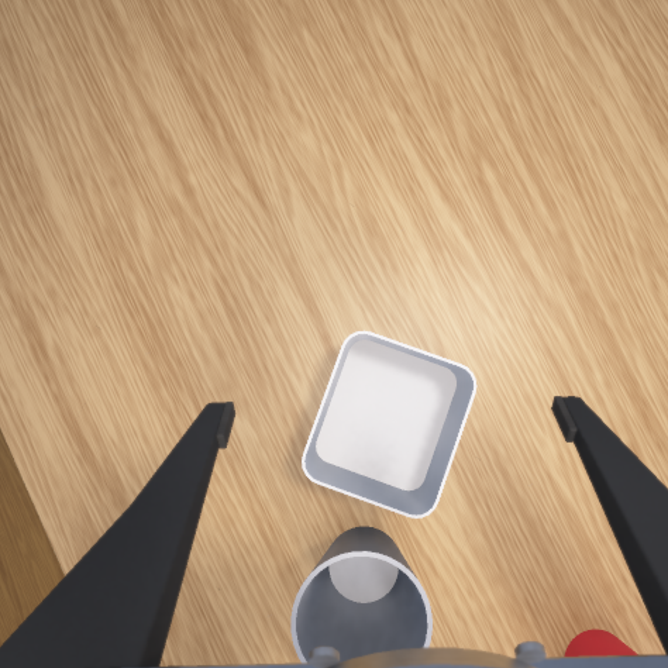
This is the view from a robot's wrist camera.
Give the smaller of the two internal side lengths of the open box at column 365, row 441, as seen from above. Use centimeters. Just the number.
9
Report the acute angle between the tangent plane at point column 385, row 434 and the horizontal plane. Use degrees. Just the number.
0
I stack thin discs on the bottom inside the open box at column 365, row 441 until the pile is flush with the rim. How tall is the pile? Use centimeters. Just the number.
7
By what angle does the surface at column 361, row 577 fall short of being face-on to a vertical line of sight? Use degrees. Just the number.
0
